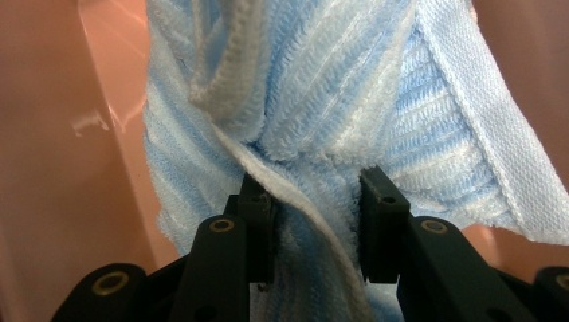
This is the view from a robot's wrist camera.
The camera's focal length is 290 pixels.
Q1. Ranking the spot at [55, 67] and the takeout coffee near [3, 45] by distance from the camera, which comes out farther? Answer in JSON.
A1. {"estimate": null}

